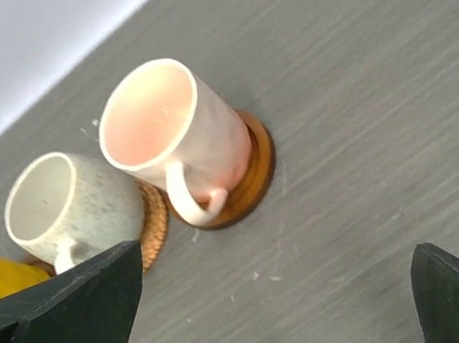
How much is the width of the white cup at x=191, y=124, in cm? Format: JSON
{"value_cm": 7.8}
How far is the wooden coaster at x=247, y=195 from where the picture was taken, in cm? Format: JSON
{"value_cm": 36.9}
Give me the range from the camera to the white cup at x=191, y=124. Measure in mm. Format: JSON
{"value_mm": 306}
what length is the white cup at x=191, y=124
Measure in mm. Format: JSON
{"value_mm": 116}
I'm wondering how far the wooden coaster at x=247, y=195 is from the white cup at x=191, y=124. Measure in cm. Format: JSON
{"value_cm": 8.5}
